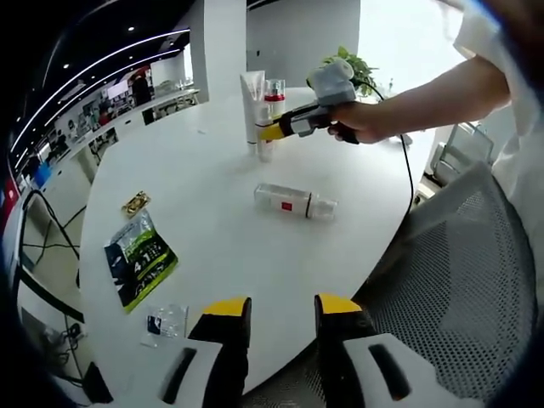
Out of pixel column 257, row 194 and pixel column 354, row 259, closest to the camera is pixel column 354, row 259.
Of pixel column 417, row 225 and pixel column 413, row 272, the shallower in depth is pixel column 413, row 272.
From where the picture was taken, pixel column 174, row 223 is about 9.7 inches away.
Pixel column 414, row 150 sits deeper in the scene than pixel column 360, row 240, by 9.7 inches.
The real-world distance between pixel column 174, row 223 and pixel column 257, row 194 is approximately 5.5 inches.
